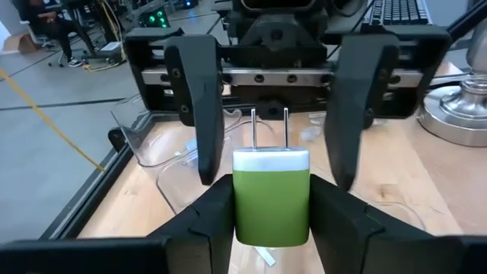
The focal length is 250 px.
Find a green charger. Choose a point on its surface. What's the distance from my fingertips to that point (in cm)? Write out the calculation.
Where the fingertips would meet: at (268, 182), depth: about 11.0 cm
Green charger: at (271, 168), depth: about 9.1 cm
Forward = object depth - fingertip depth = 9.1 - 11.0 = -1.9 cm
Right of the fingertips: about -0.1 cm
Down from the fingertips: about -0.8 cm
Total distance = sqrt(forward^2 + right^2 + down^2) = sqrt((-1.9)^2 + (-0.1)^2 + (-0.8)^2) = 2.1 cm
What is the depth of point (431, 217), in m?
0.313
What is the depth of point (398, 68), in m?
0.150
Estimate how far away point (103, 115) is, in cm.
264.4
